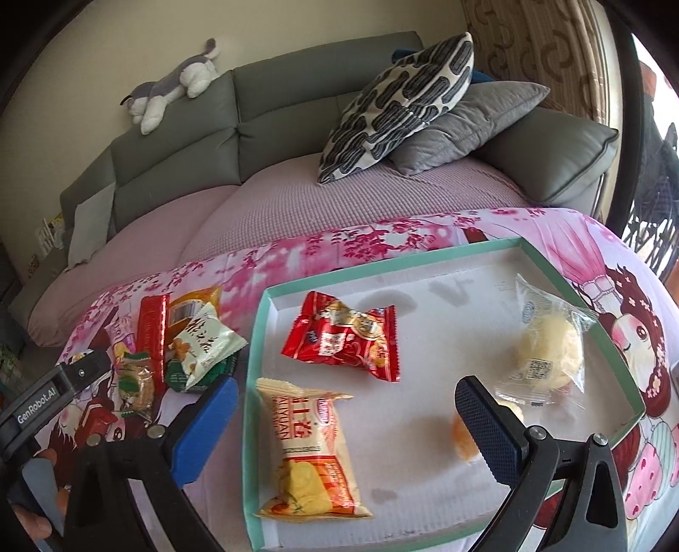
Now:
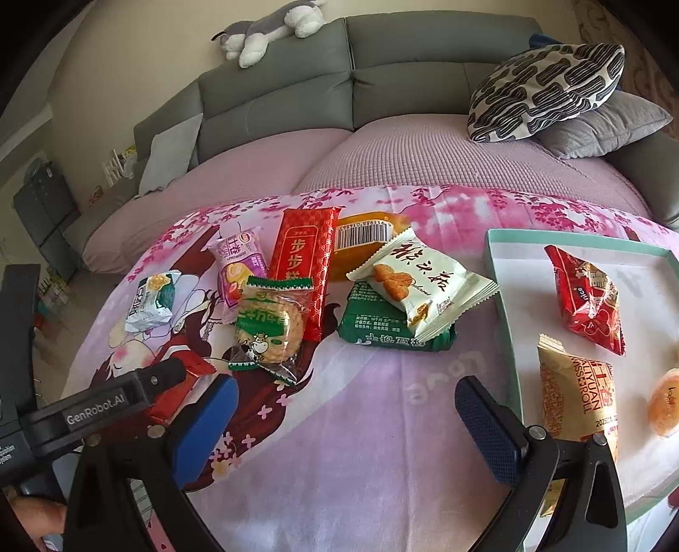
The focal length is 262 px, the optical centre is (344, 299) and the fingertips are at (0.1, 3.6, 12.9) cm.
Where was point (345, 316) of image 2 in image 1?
[166, 375]
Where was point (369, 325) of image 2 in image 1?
[177, 380]
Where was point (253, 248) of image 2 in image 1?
[128, 329]
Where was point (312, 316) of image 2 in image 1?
[158, 376]
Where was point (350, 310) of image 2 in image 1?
[169, 371]
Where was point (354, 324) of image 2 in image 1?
[171, 380]
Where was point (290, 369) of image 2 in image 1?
[147, 412]
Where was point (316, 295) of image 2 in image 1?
[159, 361]
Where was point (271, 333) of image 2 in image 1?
[134, 390]
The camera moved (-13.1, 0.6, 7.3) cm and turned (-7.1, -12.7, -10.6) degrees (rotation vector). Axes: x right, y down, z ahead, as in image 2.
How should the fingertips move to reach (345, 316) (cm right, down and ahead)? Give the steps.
In image 1: (166, 375)
Lens distortion: too large to triangulate
Depth by eye ≈ 16.9 cm
Right of the camera = (x - centre x) * depth / focal length = (345 - 344) * 16.9 / 262 = 0.1 cm
Down from the camera = (y - centre y) * depth / focal length = (316 - 299) * 16.9 / 262 = 1.1 cm
From the fingertips = (right, down, depth) - fingertips = (0.1, 1.1, 16.9) - (0.1, 3.6, 12.9) = (0.0, -2.5, 4.0) cm
Would closing now pinch that exact spot? no
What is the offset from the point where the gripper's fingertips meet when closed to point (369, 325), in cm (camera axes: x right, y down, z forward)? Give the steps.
In image 1: (177, 380)
Lens distortion: too large to triangulate
Depth by eye ≈ 16.2 cm
Right of the camera = (x - centre x) * depth / focal length = (369 - 344) * 16.2 / 262 = 1.5 cm
Down from the camera = (y - centre y) * depth / focal length = (325 - 299) * 16.2 / 262 = 1.6 cm
From the fingertips = (right, down, depth) - fingertips = (1.5, 1.6, 16.2) - (0.1, 3.6, 12.9) = (1.4, -2.0, 3.3) cm
Would closing now pinch that exact spot? no
